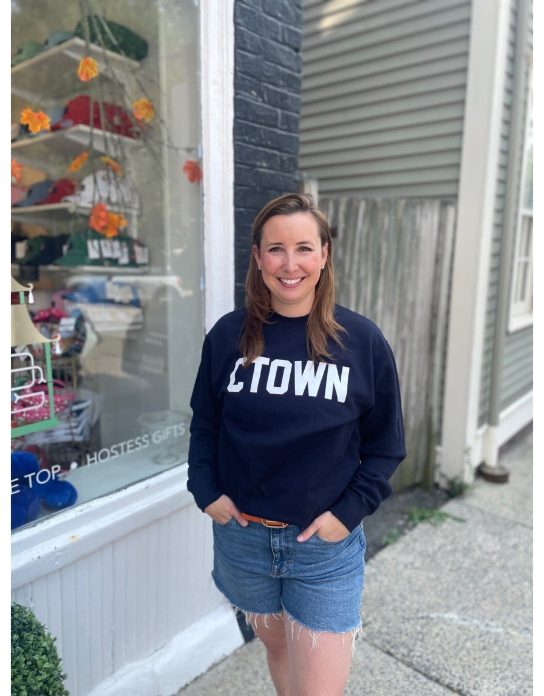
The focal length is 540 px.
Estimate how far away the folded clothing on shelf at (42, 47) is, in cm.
300.6
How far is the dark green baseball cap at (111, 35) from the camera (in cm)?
275.4
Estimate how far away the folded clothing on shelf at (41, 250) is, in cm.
317.6
